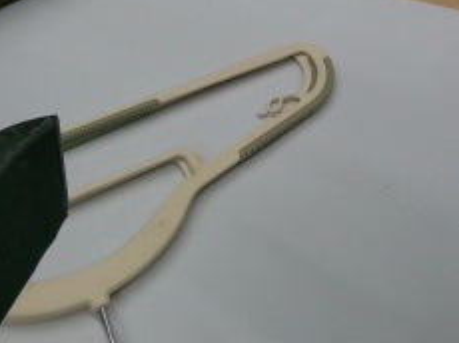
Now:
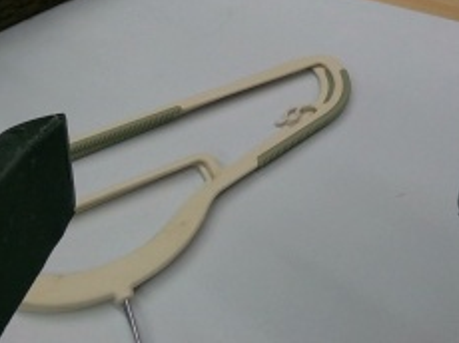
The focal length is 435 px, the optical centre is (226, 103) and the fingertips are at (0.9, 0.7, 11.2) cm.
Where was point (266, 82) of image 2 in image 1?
[247, 72]
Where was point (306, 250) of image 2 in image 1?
[292, 247]
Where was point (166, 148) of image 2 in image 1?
[144, 143]
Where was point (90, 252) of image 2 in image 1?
[65, 256]
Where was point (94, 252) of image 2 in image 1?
[69, 256]
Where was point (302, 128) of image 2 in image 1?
[285, 119]
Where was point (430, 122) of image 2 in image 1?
[416, 110]
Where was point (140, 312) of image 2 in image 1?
[117, 318]
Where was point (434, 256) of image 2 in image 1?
[424, 250]
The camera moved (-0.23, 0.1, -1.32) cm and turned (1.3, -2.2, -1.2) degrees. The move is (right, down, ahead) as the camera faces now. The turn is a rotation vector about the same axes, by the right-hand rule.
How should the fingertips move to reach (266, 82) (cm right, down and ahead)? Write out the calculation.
Match in image 1: (247, 72)
Lens distortion: small
Without the rotation = (247, 72) rotated by (-1.3, 2.2, 1.2) degrees = (264, 82)
Disparity in x = 264 - 266 = -2 px, too small to triangulate
Estimated depth ~ 35.1 cm
Right of the camera = (x - centre x) * depth / focal length = (266 - 226) * 35.1 / 435 = 3.2 cm
Down from the camera = (y - centre y) * depth / focal length = (82 - 103) * 35.1 / 435 = -1.7 cm
From the fingertips = (right, down, depth) - fingertips = (3.2, -1.7, 35.1) - (0.9, 0.7, 11.2) = (2.3, -2.4, 23.9) cm
Would closing now pinch that exact spot? no
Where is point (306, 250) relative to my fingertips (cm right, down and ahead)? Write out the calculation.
Match in image 1: (292, 247)
Lens distortion: small
Without the rotation = (292, 247) rotated by (-1.3, 2.2, 1.2) degrees = (307, 261)
Disparity in y = 261 - 250 = 11 px
Pixels from centre = 261 - 103 = 158 px
Depth = (focal length * move down - pixels from centre * move ahead) / disparity = (435 * 0.1 - 158 * (-1.32)) / 11 = (43.5 - (-208.56)) / 11 = 252.06 / 11 = 22.9 cm
Right of the camera = (x - centre x) * depth / focal length = (306 - 226) * 22.9 / 435 = 4.2 cm
Down from the camera = (y - centre y) * depth / focal length = (250 - 103) * 22.9 / 435 = 7.7 cm
From the fingertips = (right, down, depth) - fingertips = (4.2, 7.7, 22.9) - (0.9, 0.7, 11.2) = (3.3, 7.0, 11.7) cm
Would closing now pinch that exact spot? no
